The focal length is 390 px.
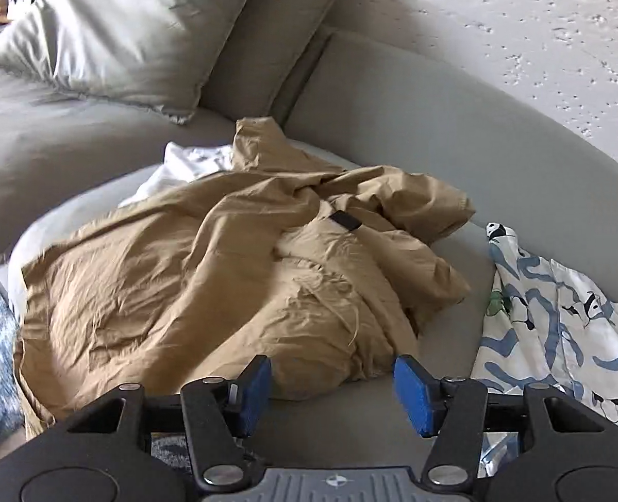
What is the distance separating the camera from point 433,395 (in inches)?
3.74

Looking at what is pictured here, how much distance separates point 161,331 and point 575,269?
2.381 feet

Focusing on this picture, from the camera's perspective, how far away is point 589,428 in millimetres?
63

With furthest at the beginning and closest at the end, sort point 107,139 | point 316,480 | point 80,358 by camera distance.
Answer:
point 107,139 > point 80,358 > point 316,480

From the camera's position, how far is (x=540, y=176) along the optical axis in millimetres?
638

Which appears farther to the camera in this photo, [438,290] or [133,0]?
[133,0]

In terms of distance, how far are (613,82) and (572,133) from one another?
18.6 cm

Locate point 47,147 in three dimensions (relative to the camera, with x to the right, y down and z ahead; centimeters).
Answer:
(-39.4, -15.9, 46.0)

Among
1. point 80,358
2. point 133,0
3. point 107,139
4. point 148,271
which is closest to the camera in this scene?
point 80,358

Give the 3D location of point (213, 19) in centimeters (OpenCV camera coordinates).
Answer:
(-19.4, -45.2, 63.4)

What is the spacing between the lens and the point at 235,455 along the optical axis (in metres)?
0.065

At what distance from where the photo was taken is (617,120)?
0.607 m

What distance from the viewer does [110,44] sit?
2.139 ft

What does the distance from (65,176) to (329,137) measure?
528mm

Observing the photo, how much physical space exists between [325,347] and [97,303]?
0.170 m

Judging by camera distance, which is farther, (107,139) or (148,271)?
(107,139)

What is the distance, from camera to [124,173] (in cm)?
51.6

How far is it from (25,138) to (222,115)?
421 millimetres

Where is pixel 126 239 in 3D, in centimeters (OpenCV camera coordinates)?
(-15.2, -1.1, 29.2)

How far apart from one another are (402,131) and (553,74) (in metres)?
0.382

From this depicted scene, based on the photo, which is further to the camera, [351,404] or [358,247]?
[358,247]

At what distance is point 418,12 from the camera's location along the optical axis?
29.09 inches

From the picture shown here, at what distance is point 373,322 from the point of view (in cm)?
27.6
